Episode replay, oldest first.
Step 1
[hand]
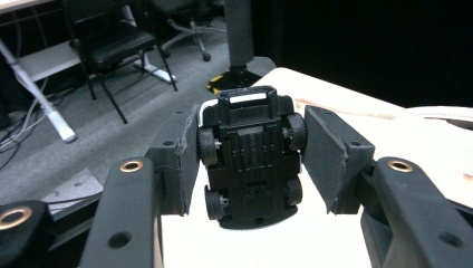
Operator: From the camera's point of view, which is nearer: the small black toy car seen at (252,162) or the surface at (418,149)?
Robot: small black toy car seen at (252,162)
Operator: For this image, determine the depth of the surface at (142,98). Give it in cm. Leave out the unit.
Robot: 164.1
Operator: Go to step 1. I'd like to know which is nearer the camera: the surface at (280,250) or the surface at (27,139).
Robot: surface at (280,250)
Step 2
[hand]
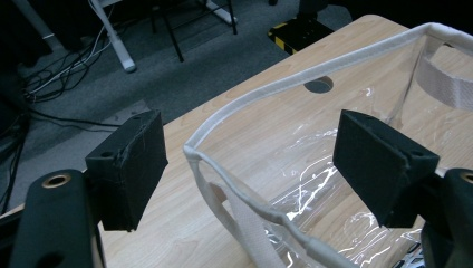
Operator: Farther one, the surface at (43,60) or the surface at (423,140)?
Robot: surface at (43,60)
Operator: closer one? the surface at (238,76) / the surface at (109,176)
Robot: surface at (109,176)
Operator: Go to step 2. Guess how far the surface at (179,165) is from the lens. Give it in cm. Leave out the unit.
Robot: 34.2
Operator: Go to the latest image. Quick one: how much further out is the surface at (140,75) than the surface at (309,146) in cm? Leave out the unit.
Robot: 111.1
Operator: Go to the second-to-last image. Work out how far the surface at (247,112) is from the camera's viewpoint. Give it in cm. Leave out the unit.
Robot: 10.8
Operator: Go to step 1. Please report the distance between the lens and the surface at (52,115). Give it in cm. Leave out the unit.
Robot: 150.0
